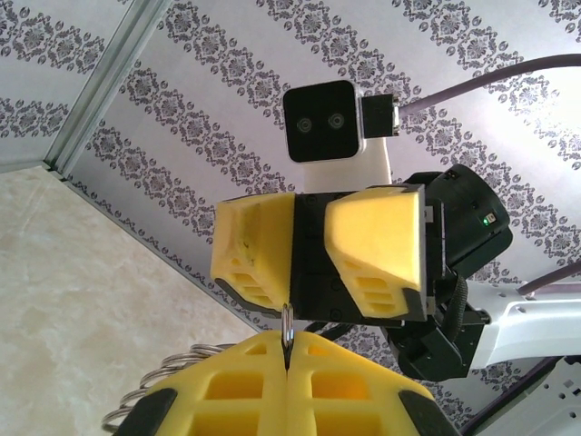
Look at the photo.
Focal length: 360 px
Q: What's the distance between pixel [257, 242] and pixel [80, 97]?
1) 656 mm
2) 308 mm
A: 1
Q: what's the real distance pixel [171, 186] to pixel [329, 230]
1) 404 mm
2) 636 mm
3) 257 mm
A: 2
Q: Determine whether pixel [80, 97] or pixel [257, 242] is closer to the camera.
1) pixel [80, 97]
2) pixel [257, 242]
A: 2
